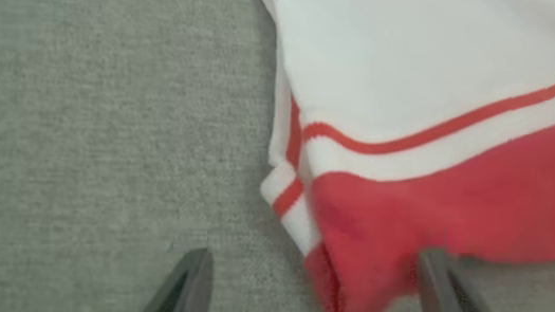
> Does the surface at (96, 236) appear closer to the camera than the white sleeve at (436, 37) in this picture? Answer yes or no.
Yes
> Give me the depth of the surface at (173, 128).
Around 13.2 cm.
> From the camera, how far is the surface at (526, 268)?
The camera is 13.7 cm from the surface at (526, 268).
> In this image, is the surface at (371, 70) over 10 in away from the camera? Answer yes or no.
No
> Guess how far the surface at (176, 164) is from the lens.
It's roughly 12.6 cm from the lens.
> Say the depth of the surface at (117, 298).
Approximately 10.2 cm.
